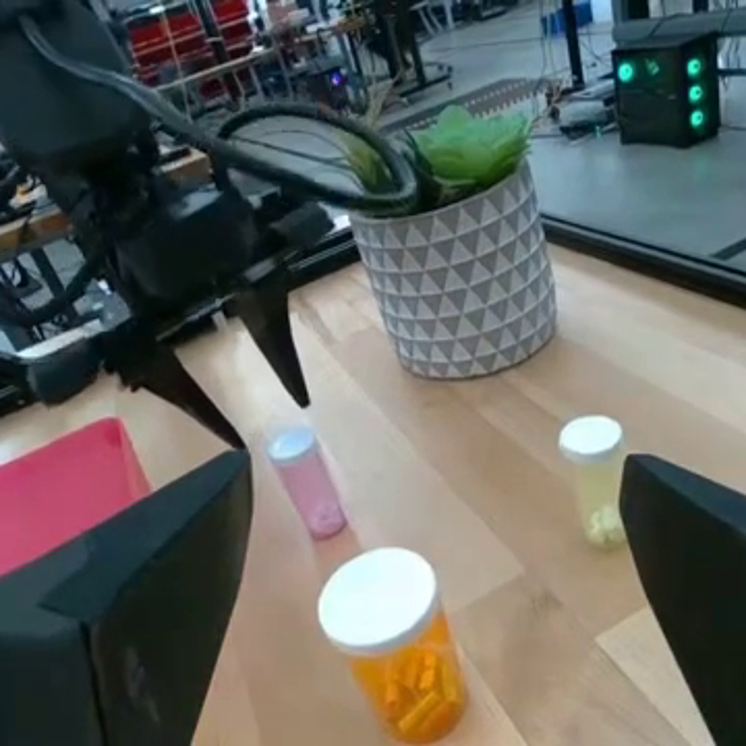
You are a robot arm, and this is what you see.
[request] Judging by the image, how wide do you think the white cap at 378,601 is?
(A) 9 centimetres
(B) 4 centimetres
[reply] B
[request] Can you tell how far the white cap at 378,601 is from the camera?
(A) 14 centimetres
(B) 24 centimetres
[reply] B
